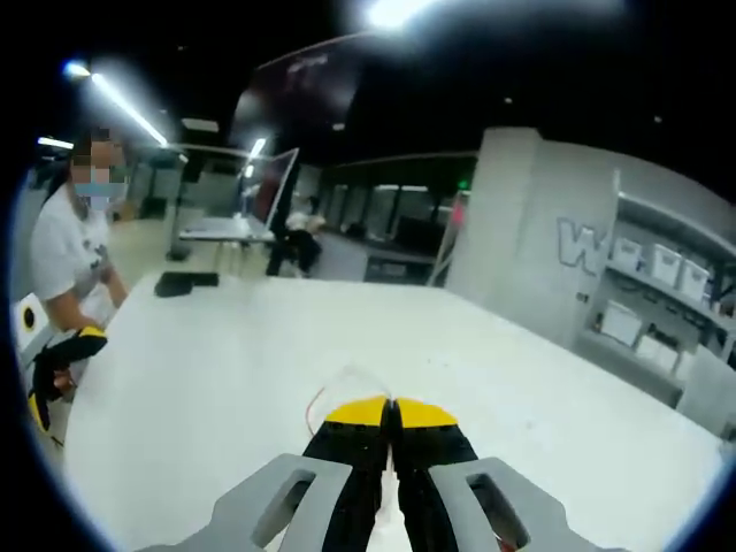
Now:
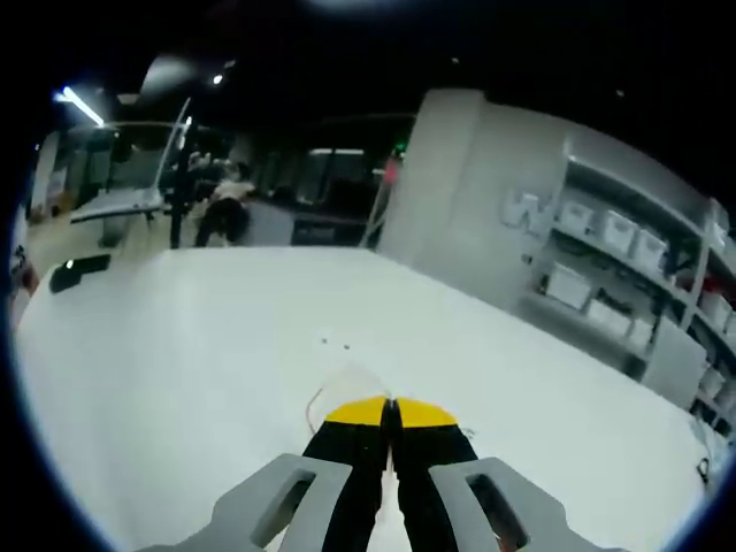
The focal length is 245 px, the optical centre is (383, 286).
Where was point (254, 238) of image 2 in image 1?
[327, 271]
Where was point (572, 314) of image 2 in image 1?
[624, 351]
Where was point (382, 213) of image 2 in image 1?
[449, 252]
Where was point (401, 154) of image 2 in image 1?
[465, 192]
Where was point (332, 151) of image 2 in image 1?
[399, 187]
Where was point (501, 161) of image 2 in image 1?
[559, 199]
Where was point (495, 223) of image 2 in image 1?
[554, 262]
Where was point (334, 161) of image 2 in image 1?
[400, 198]
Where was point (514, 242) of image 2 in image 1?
[572, 280]
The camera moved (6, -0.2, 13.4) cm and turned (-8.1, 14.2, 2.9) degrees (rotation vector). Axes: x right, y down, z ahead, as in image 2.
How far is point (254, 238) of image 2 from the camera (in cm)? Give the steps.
In image 1: (327, 271)
Lens distortion: too large to triangulate
Depth by eye ≈ 226.3 cm
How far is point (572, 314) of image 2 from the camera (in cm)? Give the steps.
In image 1: (624, 351)
Lens distortion: too large to triangulate
Depth by eye ≈ 154.2 cm
